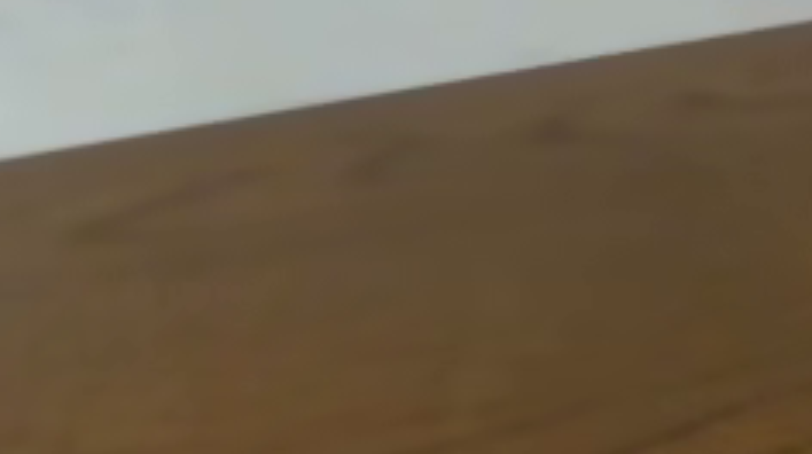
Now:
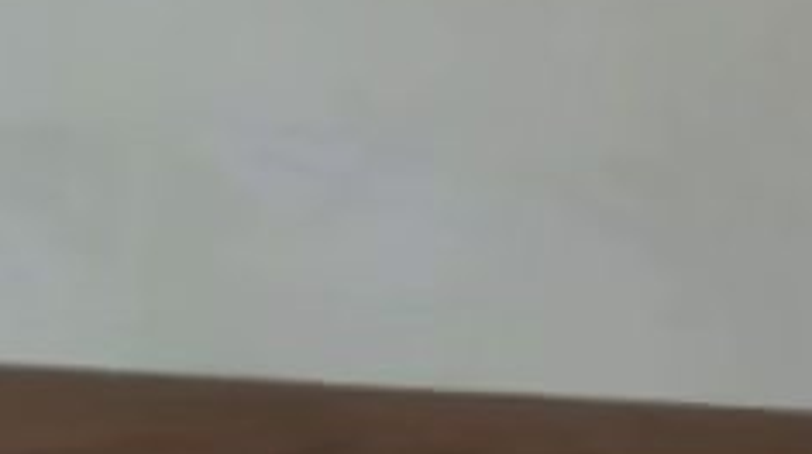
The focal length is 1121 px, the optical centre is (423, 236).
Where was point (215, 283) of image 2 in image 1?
[249, 10]
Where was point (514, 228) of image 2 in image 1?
out of view
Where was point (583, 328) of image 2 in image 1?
out of view
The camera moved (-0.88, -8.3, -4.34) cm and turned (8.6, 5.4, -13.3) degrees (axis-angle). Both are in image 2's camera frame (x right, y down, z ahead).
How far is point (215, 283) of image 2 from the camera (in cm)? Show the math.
Same point in image 1: (249, 10)
Lens distortion: small
Corrected for the turn = (249, 10) rotated by (-8.6, -5.4, 13.3) degrees = (182, 132)
Parallax in y = 132 − 283 = -151 px
Pixels from centre = 132 − 236 = -104 px
Depth = (focal length × move down − pixels from centre × move ahead) ÷ parallax = (1121 × (-8.3) − (-104) × (-4.34)) ÷ (-151) = (-9304.3 − 451.36) ÷ (-151) = -9755.66 ÷ (-151) = 64.6 cm
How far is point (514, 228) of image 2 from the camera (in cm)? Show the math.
Same point in image 1: out of view, so can't triangulate
Depth by eye ≈ 64.5 cm
